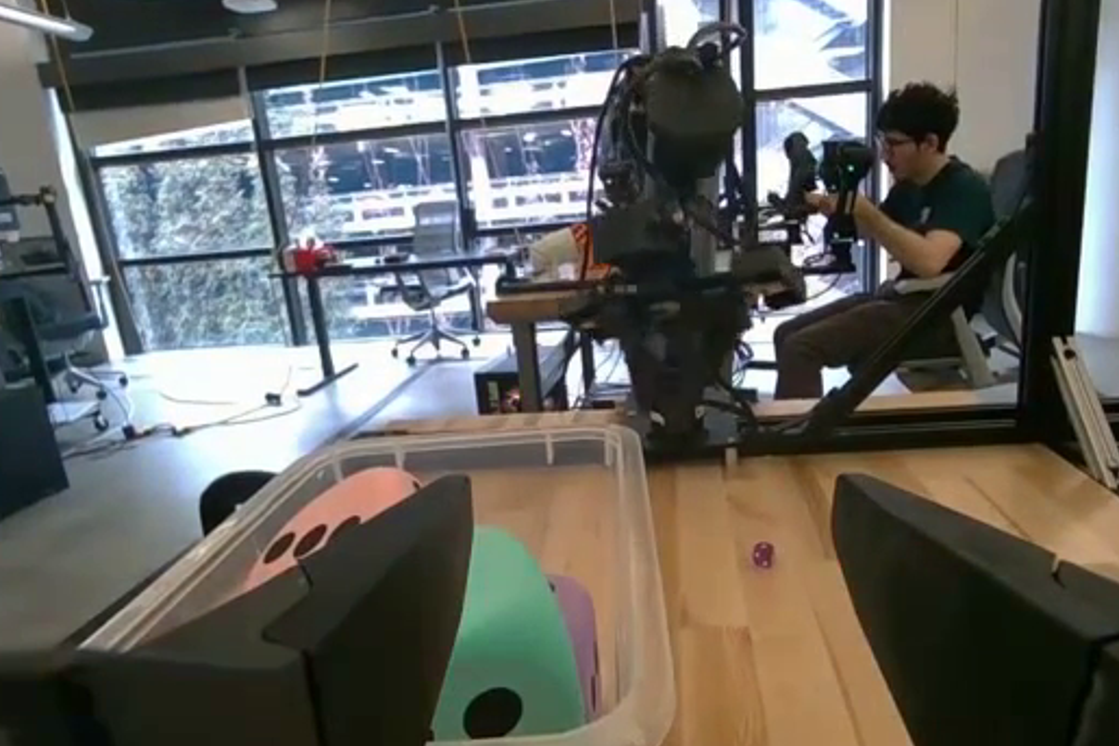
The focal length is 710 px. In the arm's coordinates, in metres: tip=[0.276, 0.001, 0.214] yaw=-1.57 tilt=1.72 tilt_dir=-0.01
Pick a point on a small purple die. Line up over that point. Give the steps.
Small purple die: pixel (763, 551)
Where the gripper would land: below the picture
Offset right in the picture ≈ 0.097 m
Offset up in the picture ≈ 0.389 m
Picture right, in the arm's axes = (cos(yaw), sin(yaw)) = (cos(-1.57), sin(-1.57)) = (0.001, -1.000)
Picture up, in the arm's axes = (-sin(yaw), cos(yaw)) = (1.000, 0.001)
Move = offset right × picture right + offset up × picture up = 0.097 × (0.001, -1.000) + 0.389 × (1.000, 0.001) = (0.389, -0.097) m
Goal = tip + move = (0.276, 0.001) + (0.389, -0.097) = (0.665, -0.096) m
Distance to move = √(0.389² + (-0.097)²) = 0.401 m
Lined up before moving (within 0.02 m)? 0.401 ≥ 0.02, so no
